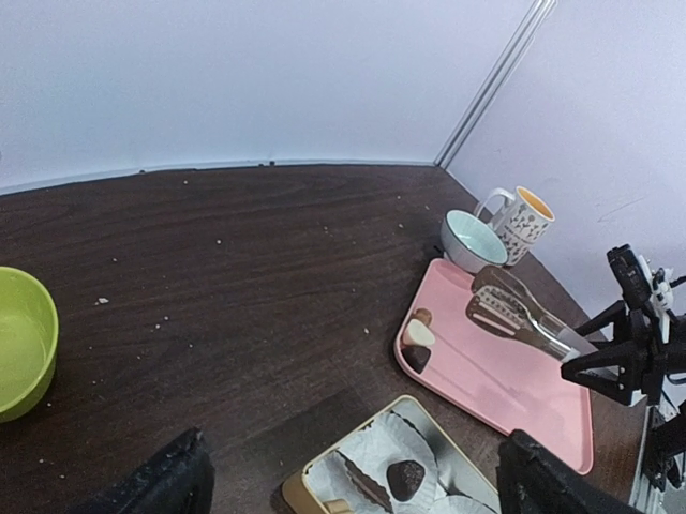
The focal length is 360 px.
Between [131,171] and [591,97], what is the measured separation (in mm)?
838

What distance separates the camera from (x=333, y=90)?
0.517 metres

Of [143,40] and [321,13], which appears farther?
[321,13]

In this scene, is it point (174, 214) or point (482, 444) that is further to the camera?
point (174, 214)

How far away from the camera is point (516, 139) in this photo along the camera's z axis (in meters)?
0.736

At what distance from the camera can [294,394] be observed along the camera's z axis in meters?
0.280

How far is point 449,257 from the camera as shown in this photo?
49.8cm

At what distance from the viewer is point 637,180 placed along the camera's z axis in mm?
559

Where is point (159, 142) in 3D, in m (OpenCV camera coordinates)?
(-0.247, -0.159, 0.399)

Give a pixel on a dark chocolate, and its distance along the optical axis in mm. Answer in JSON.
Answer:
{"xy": [405, 479], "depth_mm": 243}

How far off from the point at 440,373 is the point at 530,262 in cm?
42.5

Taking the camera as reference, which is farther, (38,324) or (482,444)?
(482,444)

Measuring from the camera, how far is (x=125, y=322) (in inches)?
9.94

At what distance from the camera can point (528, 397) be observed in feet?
1.277

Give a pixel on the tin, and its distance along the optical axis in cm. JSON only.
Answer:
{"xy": [322, 471], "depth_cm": 22.4}

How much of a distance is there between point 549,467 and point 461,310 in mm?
396

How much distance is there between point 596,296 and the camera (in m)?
0.664

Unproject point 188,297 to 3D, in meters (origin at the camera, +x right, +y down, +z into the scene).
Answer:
(-0.146, 0.026, 0.298)

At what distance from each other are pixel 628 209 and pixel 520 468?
74.6 centimetres
